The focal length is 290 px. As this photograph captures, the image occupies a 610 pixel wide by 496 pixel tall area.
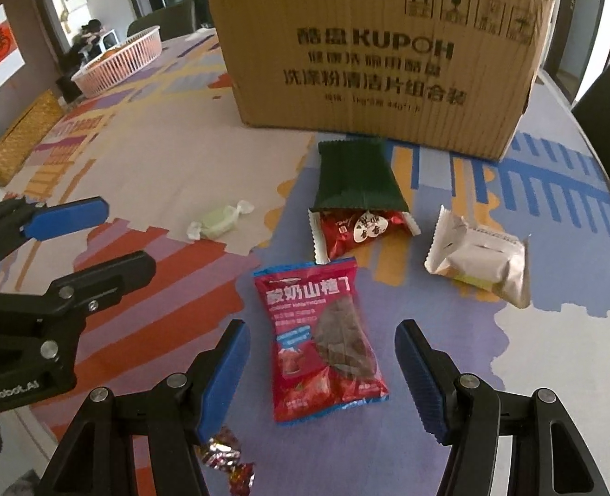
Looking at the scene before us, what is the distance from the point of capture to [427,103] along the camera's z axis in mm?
170

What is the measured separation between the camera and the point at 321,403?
0.116 metres

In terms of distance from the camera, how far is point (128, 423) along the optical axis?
6.0 centimetres

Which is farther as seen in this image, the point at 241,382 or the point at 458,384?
the point at 241,382

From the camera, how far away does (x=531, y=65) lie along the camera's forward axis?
0.108 m

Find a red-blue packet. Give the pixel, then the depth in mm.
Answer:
(323, 336), 128 mm

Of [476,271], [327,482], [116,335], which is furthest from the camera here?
[116,335]

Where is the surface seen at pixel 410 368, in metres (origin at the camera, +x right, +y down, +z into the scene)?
(0.037, 0.043, 0.091)

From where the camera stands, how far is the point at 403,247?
16.4 centimetres

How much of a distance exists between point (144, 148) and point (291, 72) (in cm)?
18.9

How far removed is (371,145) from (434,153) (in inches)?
2.20

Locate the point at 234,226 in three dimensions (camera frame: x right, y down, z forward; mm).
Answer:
(-48, -14, 189)

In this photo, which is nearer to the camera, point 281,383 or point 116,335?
point 281,383

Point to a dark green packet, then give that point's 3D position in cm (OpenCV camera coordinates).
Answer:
(356, 178), at (3.1, -4.2, 16.7)

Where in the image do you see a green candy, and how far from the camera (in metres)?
(219, 222), 0.184 metres

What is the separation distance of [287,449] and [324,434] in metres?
0.020

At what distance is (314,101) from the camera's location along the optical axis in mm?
202

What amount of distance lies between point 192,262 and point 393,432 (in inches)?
6.12

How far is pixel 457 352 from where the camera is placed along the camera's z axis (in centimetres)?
12.7

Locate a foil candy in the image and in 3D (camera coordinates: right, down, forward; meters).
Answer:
(230, 461), at (-0.036, 0.099, 0.102)

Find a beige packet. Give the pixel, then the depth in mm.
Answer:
(481, 257), 127 mm

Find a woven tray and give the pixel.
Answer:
[24, 139]

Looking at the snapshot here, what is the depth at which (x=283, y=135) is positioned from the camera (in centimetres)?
23.5
